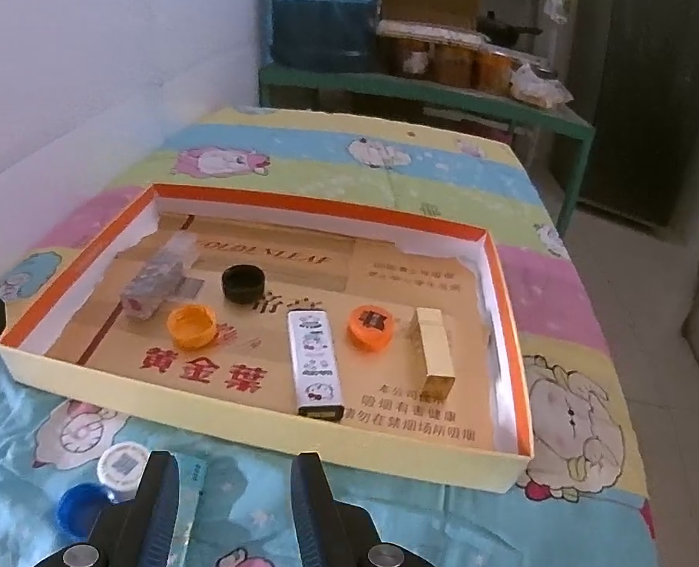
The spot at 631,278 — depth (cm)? Around 157.3 centimeters.
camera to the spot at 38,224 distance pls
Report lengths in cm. Around 37.5 centimeters.
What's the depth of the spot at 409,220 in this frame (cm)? Around 39.6 centimeters.
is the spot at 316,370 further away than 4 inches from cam Yes.
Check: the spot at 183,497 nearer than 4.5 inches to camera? No.
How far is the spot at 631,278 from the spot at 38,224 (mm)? Around 1818 millimeters.
